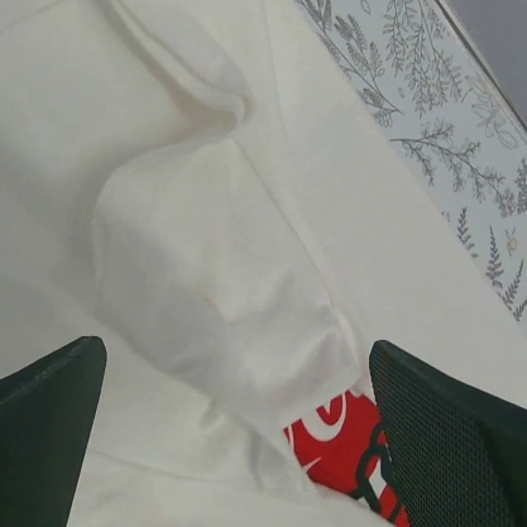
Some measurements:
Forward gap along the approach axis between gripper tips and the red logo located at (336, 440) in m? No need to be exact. 0.03 m.
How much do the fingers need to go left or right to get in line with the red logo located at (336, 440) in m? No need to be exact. Right: 0.06 m.
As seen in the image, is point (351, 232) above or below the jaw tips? Above.
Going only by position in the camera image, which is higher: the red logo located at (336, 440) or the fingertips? The fingertips.
